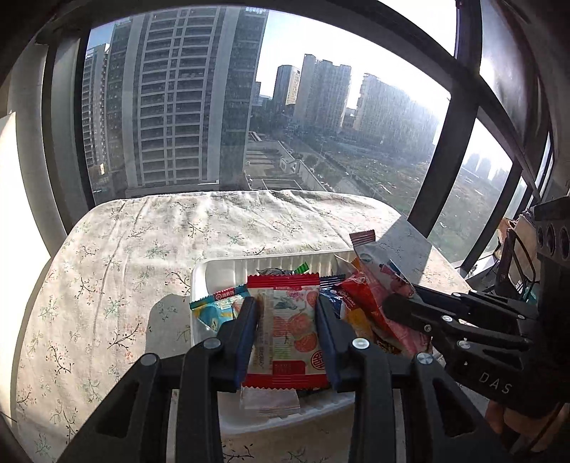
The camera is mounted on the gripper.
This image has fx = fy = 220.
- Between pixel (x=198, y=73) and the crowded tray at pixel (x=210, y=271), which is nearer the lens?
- The crowded tray at pixel (x=210, y=271).
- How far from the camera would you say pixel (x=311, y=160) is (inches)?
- Approximately 19.8 in.
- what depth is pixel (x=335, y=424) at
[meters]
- It's 0.127 m away.
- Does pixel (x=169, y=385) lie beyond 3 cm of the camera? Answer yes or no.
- Yes
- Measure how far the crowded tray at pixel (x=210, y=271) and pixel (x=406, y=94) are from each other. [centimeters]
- roughly 62.1 cm
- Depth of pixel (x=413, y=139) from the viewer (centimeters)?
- 50.0 cm, roughly.
